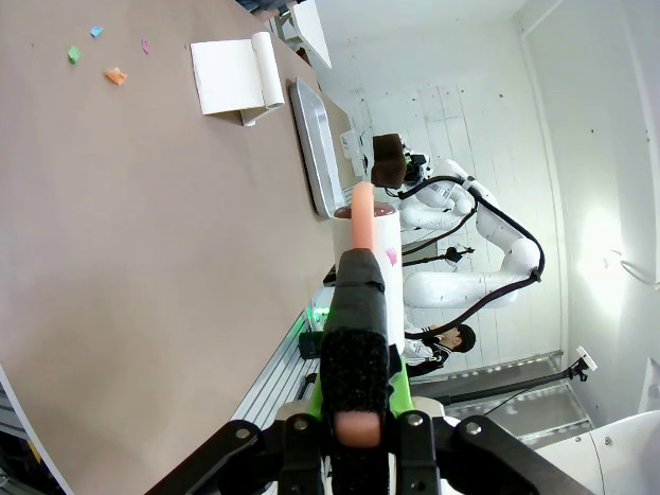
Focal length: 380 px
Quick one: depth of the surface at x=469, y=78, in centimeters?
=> Around 383.3cm.
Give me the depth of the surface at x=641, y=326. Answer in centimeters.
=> Around 222.3cm.
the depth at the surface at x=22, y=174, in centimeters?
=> Around 18.9cm.
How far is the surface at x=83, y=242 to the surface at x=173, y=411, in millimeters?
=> Around 164mm.
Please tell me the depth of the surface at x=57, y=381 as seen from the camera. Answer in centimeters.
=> Around 19.1cm.
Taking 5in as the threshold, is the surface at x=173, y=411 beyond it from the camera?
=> Yes.
